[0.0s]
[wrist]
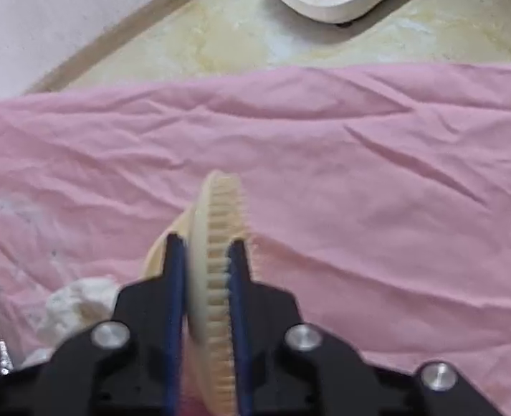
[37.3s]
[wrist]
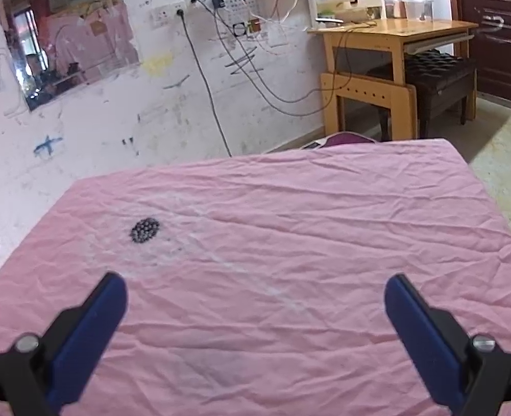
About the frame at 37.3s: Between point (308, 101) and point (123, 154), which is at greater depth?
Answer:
Point (308, 101)
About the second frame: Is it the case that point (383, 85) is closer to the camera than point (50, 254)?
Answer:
No
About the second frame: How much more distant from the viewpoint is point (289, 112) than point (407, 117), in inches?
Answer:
14.9in
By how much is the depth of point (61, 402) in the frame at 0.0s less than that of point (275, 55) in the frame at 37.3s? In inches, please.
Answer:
60.4in
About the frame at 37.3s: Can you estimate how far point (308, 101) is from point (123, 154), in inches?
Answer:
44.5in
